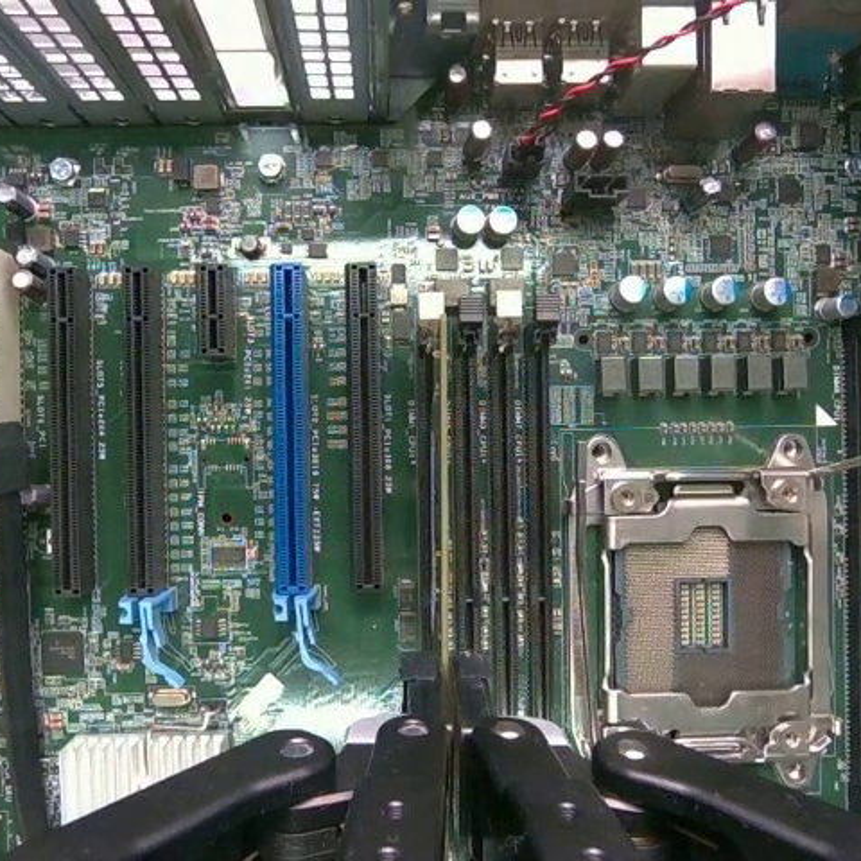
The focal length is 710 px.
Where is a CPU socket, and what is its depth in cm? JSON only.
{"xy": [713, 600], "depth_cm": 20.1}
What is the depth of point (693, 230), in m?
0.20
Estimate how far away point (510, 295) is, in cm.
18.4
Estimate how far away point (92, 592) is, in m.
0.20
